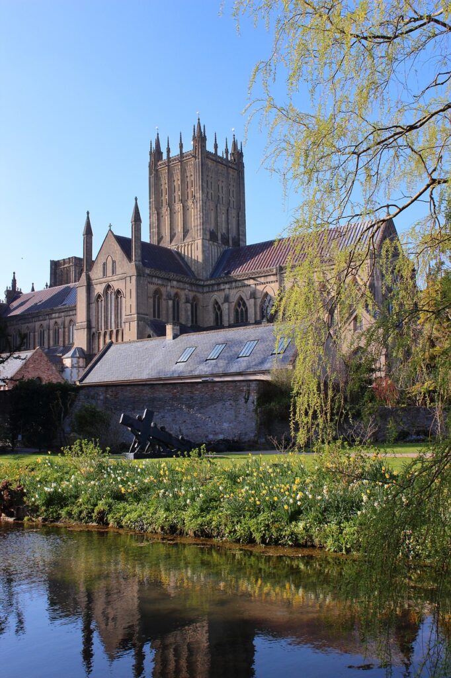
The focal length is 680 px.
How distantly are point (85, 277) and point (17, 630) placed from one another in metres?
53.2

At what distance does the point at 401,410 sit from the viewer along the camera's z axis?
5098mm

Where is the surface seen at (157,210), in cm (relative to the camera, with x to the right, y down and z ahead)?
(-715, -1336, 7050)

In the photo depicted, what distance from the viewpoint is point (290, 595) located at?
8.79 meters

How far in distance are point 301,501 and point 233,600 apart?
3020mm

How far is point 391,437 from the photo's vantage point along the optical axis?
15.3ft

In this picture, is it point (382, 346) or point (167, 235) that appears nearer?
point (382, 346)

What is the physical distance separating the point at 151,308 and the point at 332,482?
149 ft

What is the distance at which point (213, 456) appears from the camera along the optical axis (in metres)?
20.5

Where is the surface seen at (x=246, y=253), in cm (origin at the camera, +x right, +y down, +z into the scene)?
(197, -802, 6375)

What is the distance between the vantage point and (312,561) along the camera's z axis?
33.8 ft

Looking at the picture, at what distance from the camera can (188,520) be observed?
12602mm

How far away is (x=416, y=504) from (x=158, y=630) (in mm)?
4636

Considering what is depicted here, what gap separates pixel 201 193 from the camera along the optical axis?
6706 centimetres

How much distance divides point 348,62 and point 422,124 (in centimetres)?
73

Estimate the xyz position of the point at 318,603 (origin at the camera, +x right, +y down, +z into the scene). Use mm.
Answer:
(1154, 3280, 8383)

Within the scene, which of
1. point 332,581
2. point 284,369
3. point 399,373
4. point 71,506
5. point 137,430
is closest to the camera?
point 399,373

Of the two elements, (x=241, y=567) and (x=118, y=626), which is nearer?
(x=118, y=626)

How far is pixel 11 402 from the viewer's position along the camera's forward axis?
28.3 metres

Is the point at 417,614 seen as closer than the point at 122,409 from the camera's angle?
Yes

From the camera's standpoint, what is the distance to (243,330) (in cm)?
3334

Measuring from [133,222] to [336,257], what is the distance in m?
52.0

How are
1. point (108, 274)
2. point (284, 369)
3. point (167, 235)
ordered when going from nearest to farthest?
point (284, 369) → point (108, 274) → point (167, 235)
